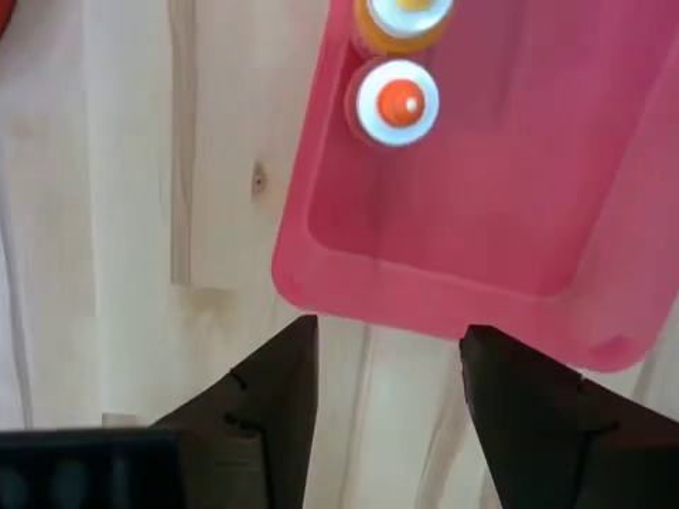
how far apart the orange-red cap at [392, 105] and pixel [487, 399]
4 inches.
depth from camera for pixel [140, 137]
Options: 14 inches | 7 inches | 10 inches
10 inches
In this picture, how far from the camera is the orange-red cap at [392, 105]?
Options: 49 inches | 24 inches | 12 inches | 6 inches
6 inches
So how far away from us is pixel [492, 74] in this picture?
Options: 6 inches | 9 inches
9 inches
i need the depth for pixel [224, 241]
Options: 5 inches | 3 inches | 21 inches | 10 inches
10 inches
